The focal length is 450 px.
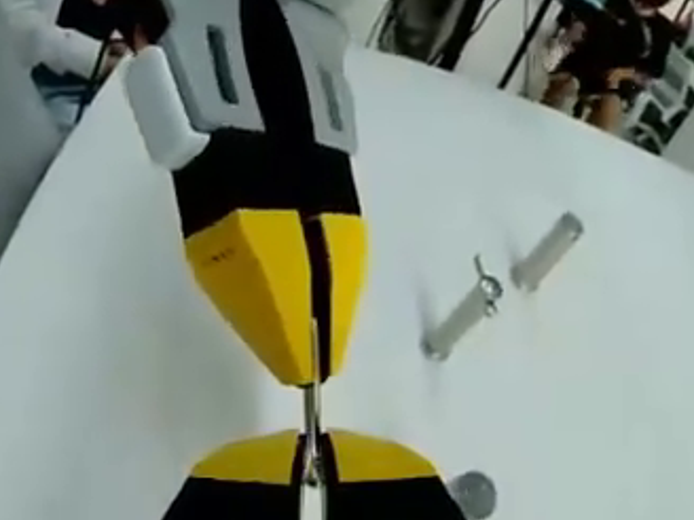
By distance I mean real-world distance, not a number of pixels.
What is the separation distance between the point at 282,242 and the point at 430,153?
1.004 feet

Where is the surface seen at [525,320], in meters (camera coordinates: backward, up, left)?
(-0.292, -0.043, -0.125)

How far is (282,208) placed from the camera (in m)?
0.109

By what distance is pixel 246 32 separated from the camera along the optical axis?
5.39 inches

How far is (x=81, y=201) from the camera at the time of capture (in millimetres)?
236

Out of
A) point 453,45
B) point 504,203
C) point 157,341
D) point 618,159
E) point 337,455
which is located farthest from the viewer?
point 453,45

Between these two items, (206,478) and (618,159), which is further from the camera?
(618,159)

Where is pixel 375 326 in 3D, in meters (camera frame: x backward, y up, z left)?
(-0.251, -0.038, -0.017)

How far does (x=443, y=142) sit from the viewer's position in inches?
15.93

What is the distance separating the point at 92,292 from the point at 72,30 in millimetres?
659

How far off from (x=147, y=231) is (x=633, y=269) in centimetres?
43.5

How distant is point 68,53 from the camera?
23.90 inches

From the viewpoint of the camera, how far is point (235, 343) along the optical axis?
217mm

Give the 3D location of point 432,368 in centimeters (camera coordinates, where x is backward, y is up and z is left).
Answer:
(-24.5, -6.1, -4.9)

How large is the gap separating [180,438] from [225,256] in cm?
11.8

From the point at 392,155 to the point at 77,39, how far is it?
63.8 centimetres

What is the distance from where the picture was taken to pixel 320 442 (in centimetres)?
11.5

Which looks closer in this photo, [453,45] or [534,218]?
[534,218]

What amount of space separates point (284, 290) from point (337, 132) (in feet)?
0.199

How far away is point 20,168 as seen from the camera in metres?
0.232

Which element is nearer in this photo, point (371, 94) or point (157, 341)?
point (157, 341)

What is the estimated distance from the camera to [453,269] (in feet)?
0.984

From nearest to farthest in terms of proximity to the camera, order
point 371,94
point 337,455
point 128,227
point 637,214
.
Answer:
point 337,455 → point 128,227 → point 371,94 → point 637,214
